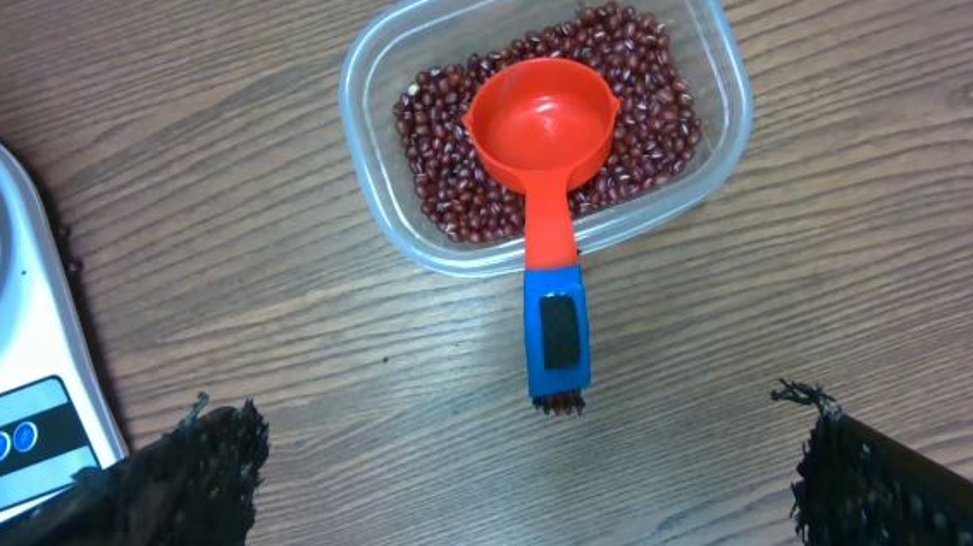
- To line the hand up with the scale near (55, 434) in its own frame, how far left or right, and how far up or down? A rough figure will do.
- Left by 24 cm and down by 13 cm.
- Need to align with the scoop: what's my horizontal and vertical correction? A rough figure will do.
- Left by 0 cm and up by 1 cm.
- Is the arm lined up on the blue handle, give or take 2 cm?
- Nope.
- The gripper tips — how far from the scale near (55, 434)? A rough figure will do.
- 31 cm.
